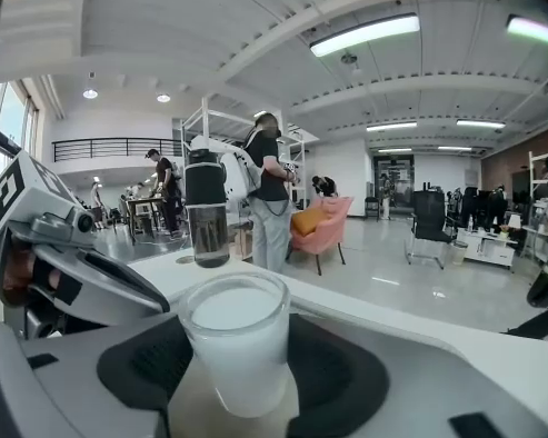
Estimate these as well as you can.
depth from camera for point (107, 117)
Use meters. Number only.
4.183
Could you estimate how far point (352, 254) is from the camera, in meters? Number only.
2.538
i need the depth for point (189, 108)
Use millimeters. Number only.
6491
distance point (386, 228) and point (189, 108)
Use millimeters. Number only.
8978
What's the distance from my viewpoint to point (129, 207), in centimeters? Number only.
210.0
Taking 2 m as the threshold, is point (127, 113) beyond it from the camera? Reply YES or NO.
YES
